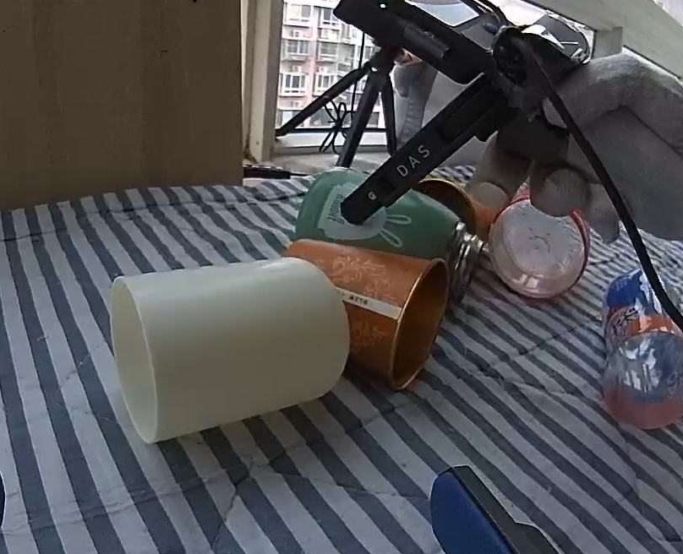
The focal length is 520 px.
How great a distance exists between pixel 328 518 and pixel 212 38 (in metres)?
0.465

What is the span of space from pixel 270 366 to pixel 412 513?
90 mm

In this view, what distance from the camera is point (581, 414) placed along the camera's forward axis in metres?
0.288

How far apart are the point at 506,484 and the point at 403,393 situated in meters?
0.078

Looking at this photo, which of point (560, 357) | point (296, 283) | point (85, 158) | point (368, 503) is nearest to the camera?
point (368, 503)

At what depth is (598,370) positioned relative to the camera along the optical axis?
33.3 centimetres

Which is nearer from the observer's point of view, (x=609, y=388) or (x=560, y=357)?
(x=609, y=388)

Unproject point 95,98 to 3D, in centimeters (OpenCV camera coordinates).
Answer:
(-22.5, -17.6, 43.6)

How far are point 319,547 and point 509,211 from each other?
302 millimetres

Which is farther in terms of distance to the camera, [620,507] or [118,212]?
[118,212]

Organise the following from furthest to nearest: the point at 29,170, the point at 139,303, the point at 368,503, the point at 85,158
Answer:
the point at 85,158
the point at 29,170
the point at 368,503
the point at 139,303

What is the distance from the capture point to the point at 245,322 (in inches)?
8.31

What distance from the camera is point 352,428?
252 mm

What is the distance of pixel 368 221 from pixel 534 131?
0.409 ft

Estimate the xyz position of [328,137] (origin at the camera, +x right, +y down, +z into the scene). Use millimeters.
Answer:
(-12, -179, 658)

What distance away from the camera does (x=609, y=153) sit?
0.783 feet

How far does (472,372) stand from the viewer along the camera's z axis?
31.1 cm

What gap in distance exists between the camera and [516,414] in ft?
0.920

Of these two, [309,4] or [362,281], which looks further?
[309,4]

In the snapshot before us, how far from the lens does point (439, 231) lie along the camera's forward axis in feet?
1.101

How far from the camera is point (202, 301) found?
205 millimetres

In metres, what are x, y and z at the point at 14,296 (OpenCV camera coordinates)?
(-0.212, 0.011, 0.294)

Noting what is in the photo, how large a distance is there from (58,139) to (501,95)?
39.3 cm
